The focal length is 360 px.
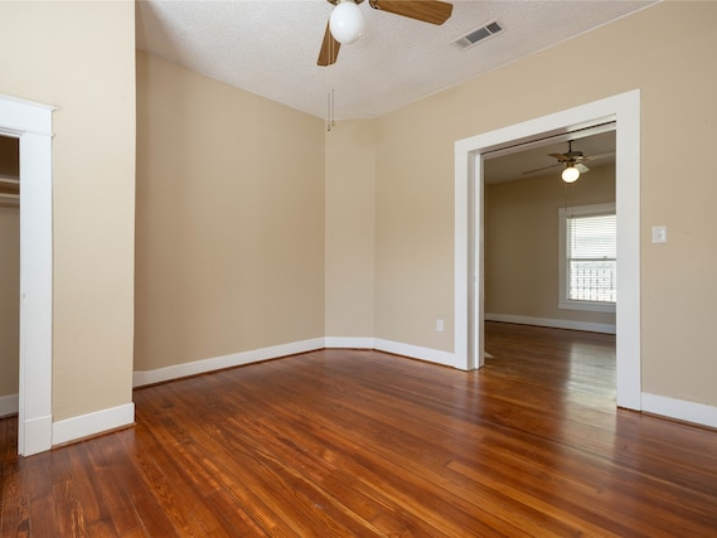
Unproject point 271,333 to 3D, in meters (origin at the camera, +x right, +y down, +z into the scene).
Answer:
(-0.96, 0.70, 3.89)

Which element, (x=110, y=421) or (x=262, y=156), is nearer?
(x=110, y=421)

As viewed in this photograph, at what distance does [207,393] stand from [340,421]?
120 centimetres

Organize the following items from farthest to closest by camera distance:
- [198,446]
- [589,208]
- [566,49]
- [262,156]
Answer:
[589,208] → [262,156] → [566,49] → [198,446]

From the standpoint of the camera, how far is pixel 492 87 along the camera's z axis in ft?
11.1

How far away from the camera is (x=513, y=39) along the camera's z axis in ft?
9.54

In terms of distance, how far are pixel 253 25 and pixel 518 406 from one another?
3.45 m

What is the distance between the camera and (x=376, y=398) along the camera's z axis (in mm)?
2776

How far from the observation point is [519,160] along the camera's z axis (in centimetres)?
571

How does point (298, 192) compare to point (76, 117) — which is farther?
point (298, 192)

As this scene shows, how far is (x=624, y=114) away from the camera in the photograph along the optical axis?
8.70 ft

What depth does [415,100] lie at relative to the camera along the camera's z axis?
3.97m

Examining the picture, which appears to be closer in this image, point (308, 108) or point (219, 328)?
point (219, 328)

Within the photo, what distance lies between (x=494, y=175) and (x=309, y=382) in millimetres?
5391

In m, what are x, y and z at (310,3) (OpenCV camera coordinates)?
(-0.33, -1.82, 2.43)

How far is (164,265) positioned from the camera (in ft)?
10.1

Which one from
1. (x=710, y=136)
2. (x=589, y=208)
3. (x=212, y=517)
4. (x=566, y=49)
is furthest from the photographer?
(x=589, y=208)

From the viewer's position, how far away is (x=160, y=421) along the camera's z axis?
90.4 inches

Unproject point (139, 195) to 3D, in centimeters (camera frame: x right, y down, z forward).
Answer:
(-184, -61, 292)

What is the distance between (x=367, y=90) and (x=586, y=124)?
6.62 ft

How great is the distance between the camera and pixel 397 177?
13.8ft

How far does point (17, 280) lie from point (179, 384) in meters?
1.38

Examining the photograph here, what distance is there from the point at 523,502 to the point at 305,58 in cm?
344
